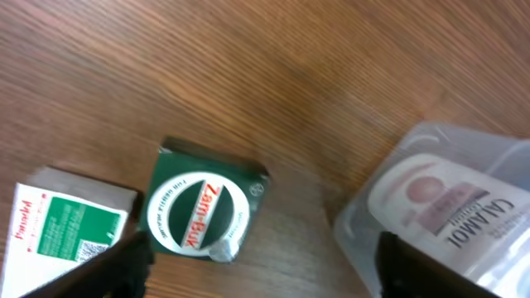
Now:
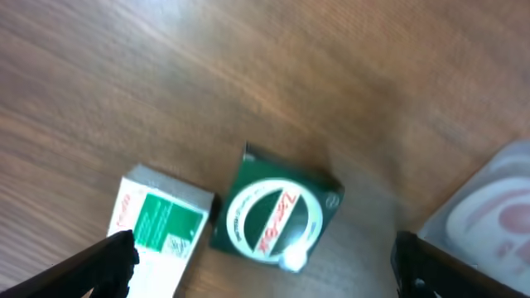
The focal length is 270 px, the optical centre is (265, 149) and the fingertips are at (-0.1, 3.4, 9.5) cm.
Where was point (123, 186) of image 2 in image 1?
[21, 192]
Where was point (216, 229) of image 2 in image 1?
[139, 229]
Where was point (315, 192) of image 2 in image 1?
[238, 182]
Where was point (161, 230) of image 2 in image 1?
[73, 236]
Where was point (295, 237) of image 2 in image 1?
[223, 228]
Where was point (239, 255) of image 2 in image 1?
[167, 252]
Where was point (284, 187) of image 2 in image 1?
[206, 179]
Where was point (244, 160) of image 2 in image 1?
[161, 155]
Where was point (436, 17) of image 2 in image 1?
[343, 4]
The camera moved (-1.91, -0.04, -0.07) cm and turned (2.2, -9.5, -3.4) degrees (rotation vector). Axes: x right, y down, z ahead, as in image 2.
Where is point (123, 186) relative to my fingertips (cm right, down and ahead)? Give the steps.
Same point in image 1: (21, 192)
Lens distortion: small
Corrected for the turn = (21, 192) rotated by (-2.2, 9.5, 3.4) degrees = (89, 185)
Disparity in x = 89 - 123 = -34 px
Pixels from centre = 89 - 265 = -176 px
Depth = (focal length · move right - pixels from centre · move ahead) / disparity = (270 · (-1.91) - (-176) · (-0.07)) / (-34) = (-515.7 - 12.32) / (-34) = -528.02 / (-34) = 15.5 cm
Right of the camera = (x - centre x) · depth / focal length = (123 - 265) · 15.5 / 270 = -8.2 cm
Down from the camera = (y - centre y) · depth / focal length = (186 - 149) · 15.5 / 270 = 2.1 cm
From the fingertips = (right, down, depth) - fingertips = (-8.2, 2.1, 15.5) - (-0.1, 3.4, 9.5) = (-8.1, -1.3, 6.0) cm
Between the fingers? no
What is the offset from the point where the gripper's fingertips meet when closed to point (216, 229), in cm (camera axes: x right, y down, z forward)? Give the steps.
Same point in image 1: (139, 229)
Lens distortion: small
Corrected for the turn = (139, 229) rotated by (-2.2, 9.5, 3.4) degrees = (184, 229)
Disparity in x = 184 - 216 = -32 px
Pixels from centre = 184 - 265 = -81 px
Depth = (focal length · move right - pixels from centre · move ahead) / disparity = (270 · (-1.91) - (-81) · (-0.07)) / (-32) = (-515.7 - 5.67) / (-32) = -521.37 / (-32) = 16.3 cm
Right of the camera = (x - centre x) · depth / focal length = (216 - 265) · 16.3 / 270 = -3.0 cm
Down from the camera = (y - centre y) · depth / focal length = (229 - 149) · 16.3 / 270 = 4.8 cm
From the fingertips = (right, down, depth) - fingertips = (-3.0, 4.8, 16.3) - (-0.1, 3.4, 9.5) = (-2.9, 1.4, 6.8) cm
Between the fingers? no
